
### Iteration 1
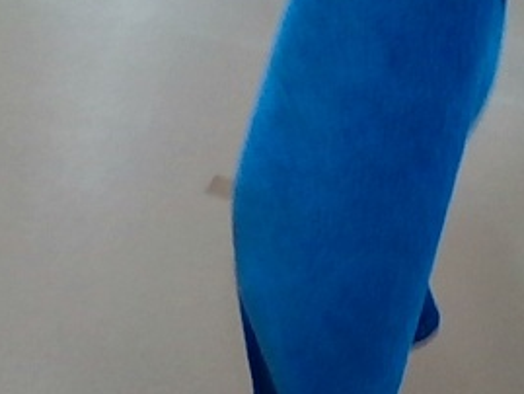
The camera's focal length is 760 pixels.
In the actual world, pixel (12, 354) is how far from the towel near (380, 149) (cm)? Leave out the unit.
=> 31.4

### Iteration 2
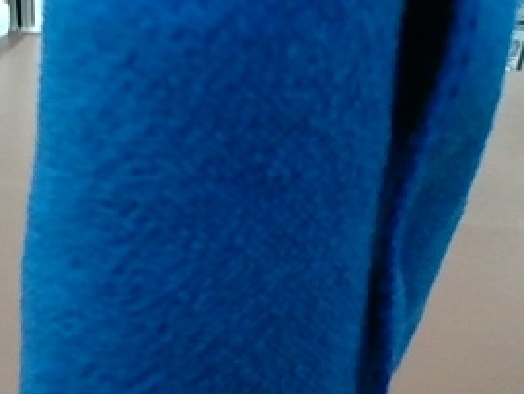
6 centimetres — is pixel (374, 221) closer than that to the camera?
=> No
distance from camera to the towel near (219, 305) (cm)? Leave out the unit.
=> 9.4
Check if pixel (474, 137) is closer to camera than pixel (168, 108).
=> No
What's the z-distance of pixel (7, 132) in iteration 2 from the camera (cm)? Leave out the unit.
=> 92.0

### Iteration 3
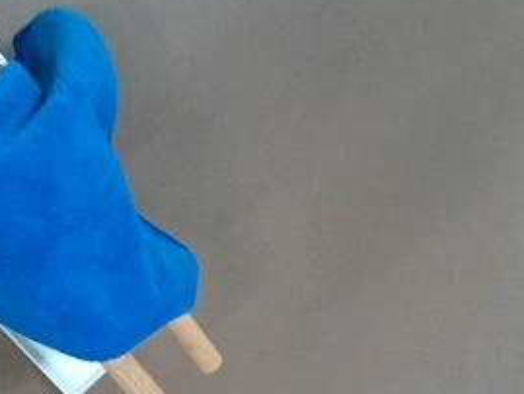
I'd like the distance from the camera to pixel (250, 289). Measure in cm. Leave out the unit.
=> 53.5
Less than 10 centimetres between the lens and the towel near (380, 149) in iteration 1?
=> No

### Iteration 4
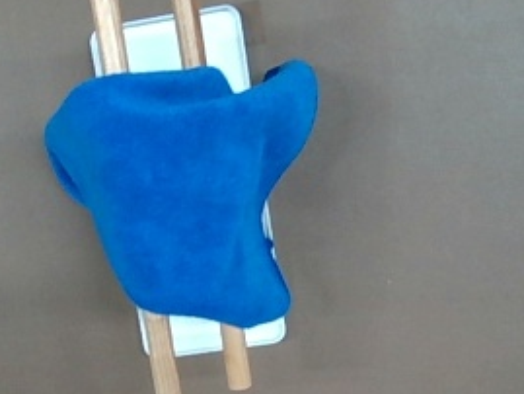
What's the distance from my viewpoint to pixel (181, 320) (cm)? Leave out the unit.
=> 55.0
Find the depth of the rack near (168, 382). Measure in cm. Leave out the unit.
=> 42.6
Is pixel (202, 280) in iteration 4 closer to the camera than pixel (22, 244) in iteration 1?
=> Yes
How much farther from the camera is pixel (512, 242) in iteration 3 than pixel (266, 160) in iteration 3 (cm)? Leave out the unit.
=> 12.6
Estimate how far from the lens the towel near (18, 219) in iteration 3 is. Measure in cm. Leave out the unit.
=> 30.7
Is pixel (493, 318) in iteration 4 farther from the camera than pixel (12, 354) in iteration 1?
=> Yes
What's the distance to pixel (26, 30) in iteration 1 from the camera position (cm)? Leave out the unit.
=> 79.8
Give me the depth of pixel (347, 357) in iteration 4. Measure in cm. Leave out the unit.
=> 55.6
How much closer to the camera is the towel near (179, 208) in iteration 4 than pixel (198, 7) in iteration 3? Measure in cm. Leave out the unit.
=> 8.6
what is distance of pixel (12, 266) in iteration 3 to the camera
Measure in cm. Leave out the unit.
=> 31.4
